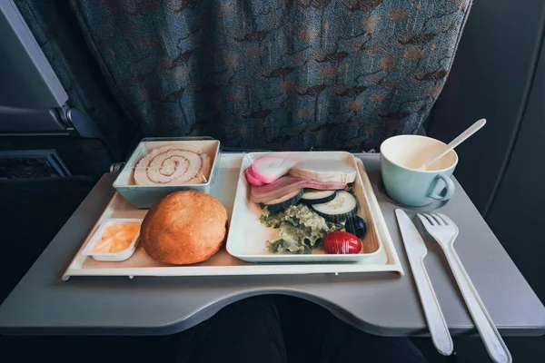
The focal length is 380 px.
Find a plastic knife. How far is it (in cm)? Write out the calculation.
Location: (424, 285)
Endpoints: (399, 209), (446, 354)
Span in the image = sqrt((446 - 399)^2 + (354 - 209)^2) = 152 px
True span: about 13.4 cm
Distance from the camera = focal length * true span / span in the image = 380 * 13.4 / 152 = 33.5 cm
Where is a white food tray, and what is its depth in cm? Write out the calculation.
Location: (223, 258)
Endpoints: (79, 250), (390, 241)
Span in the image = sqrt((390 - 79)^2 + (250 - 241)^2) = 311 px
True span: about 29.4 cm
Distance from the camera = focal length * true span / span in the image = 380 * 29.4 / 311 = 35.9 cm
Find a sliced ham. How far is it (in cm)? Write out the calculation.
Location: (289, 188)
Endpoints: (252, 192), (345, 182)
Span in the image = sqrt((345 - 252)^2 + (192 - 182)^2) = 94 px
True span: about 10.3 cm
Distance from the camera = focal length * true span / span in the image = 380 * 10.3 / 94 = 41.6 cm
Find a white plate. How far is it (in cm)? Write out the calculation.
Location: (258, 233)
Endpoints: (231, 220), (374, 219)
Span in the image = sqrt((374 - 231)^2 + (220 - 219)^2) = 143 px
True span: about 14.5 cm
Distance from the camera = focal length * true span / span in the image = 380 * 14.5 / 143 = 38.5 cm
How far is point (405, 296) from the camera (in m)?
0.337
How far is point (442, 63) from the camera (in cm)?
44.2
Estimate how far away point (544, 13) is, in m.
0.408
